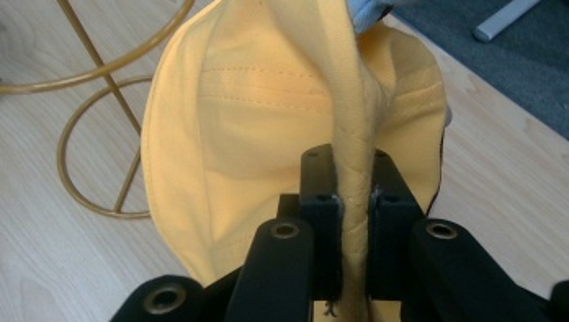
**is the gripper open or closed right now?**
it's closed, with yellow fabric pinched between its jaws.

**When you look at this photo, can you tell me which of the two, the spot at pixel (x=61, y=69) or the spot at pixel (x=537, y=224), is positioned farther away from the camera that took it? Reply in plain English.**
The spot at pixel (x=61, y=69), by depth.

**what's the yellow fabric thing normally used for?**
wearing on your head

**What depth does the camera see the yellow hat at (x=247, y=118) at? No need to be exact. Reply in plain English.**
Close to 144 mm.

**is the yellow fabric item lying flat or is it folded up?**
folded and bunched up

